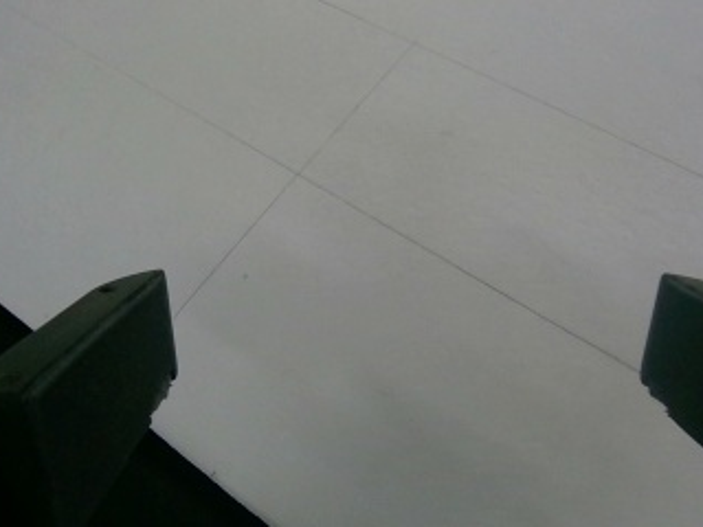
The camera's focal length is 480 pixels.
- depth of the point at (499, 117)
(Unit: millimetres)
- Close to 212mm.
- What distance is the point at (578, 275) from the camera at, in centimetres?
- Estimated at 18cm.
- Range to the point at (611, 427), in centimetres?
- That's 16cm.
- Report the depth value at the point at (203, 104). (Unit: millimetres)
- Maybe 221mm.
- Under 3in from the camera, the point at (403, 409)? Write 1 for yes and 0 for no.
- 0
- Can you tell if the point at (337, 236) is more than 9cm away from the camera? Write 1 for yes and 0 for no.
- 1
